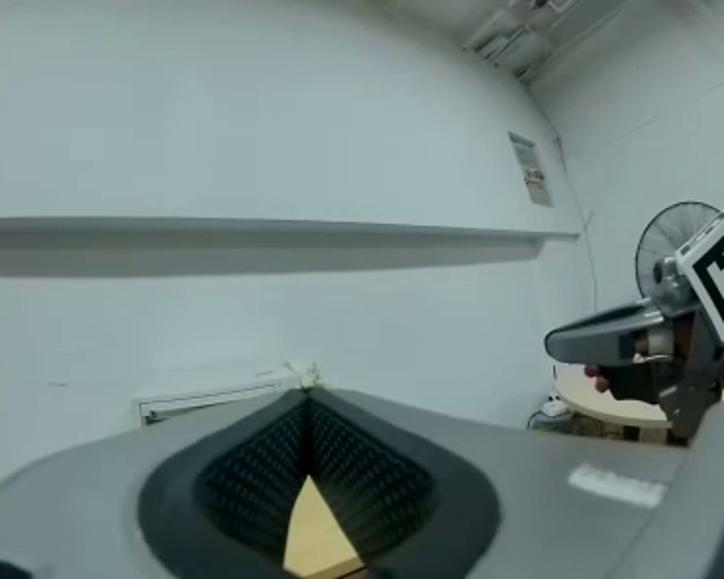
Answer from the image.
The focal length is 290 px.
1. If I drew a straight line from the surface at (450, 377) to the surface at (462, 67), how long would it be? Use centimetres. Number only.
203.1
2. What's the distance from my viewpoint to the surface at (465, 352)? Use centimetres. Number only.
155.8
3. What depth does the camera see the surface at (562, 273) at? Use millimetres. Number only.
2239
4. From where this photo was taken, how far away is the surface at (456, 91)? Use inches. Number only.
65.1
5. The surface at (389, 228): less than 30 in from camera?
Nope.
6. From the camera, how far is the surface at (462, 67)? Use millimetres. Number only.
1785
